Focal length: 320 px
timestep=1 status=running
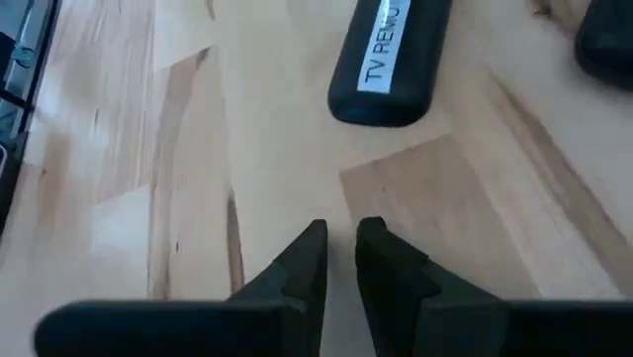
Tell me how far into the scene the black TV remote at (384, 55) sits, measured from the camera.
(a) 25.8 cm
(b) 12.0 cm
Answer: b
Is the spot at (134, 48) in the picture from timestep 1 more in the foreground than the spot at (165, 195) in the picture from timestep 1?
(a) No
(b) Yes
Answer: a
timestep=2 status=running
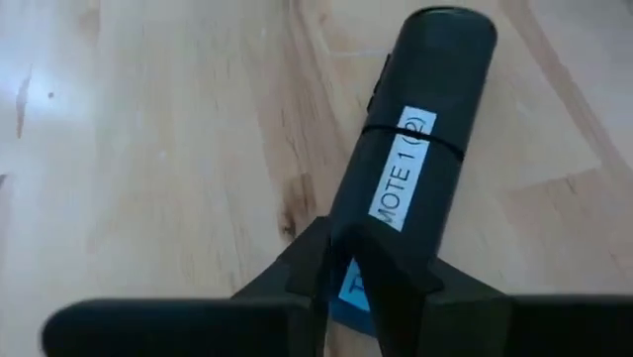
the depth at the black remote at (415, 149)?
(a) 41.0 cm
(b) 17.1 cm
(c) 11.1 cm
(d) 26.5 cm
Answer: c
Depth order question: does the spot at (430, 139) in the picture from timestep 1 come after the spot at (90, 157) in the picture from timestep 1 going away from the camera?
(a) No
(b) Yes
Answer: a
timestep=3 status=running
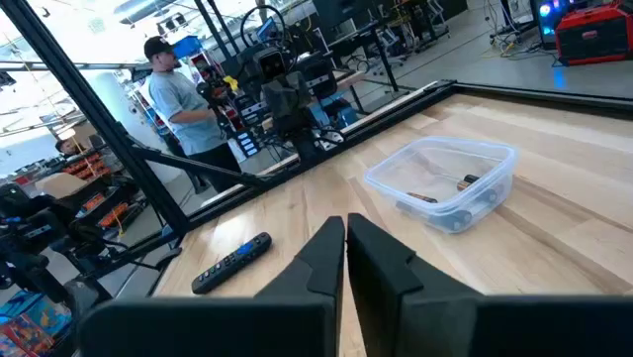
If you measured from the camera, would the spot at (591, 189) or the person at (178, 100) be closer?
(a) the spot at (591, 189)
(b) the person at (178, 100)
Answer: a
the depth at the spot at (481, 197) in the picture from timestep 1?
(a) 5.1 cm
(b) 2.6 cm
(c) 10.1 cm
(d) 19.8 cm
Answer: c
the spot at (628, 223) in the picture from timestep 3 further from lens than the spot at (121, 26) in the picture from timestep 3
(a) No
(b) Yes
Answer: a
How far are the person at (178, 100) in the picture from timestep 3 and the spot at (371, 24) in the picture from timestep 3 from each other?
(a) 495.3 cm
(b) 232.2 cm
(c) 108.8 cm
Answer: b
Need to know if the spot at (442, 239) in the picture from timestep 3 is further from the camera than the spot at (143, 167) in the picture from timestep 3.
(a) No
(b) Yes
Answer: a
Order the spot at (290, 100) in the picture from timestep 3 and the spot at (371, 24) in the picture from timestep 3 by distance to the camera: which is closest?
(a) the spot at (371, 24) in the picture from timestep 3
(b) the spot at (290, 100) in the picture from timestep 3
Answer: b
